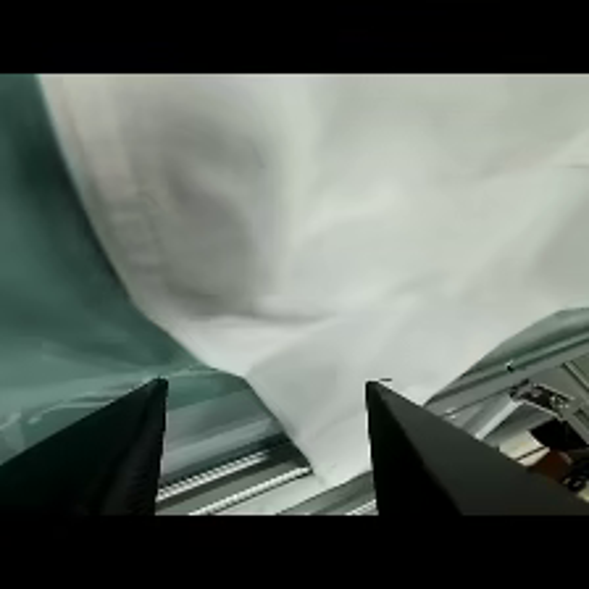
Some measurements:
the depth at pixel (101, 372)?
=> Estimated at 17.3 cm.
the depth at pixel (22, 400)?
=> Estimated at 16.5 cm.
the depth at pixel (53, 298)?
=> Estimated at 14.2 cm.
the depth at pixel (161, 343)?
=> Estimated at 17.7 cm.
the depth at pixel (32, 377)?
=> Estimated at 16.0 cm.
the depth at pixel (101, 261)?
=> Estimated at 14.2 cm.
